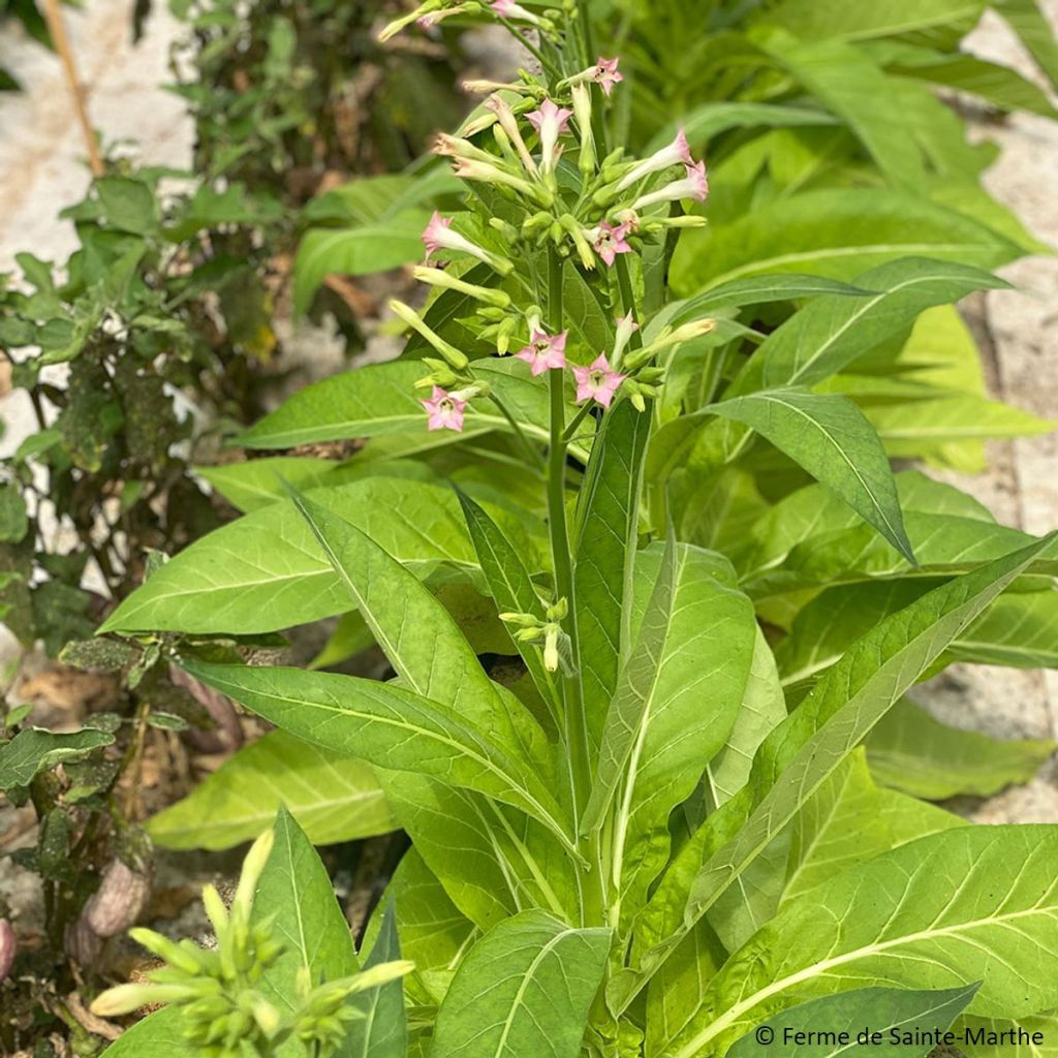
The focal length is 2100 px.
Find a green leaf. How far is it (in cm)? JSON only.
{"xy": [291, 560], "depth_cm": 115.6}
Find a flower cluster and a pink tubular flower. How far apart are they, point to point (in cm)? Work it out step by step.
Flower cluster: pixel (550, 225), depth ≈ 88.7 cm
Pink tubular flower: pixel (679, 188), depth ≈ 94.8 cm
Gap across the image ≈ 6.4 cm
Depth gap = 94.8 − 88.7 = 6.1 cm
Straight-line distance = √(gap across the image² + depth gap²) = √(6.4² + 6.1²) = 8.8 cm
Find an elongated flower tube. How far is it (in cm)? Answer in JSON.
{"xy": [461, 285], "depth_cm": 90.6}
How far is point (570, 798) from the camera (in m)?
1.033
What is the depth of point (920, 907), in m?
1.004
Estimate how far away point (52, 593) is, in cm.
127.1
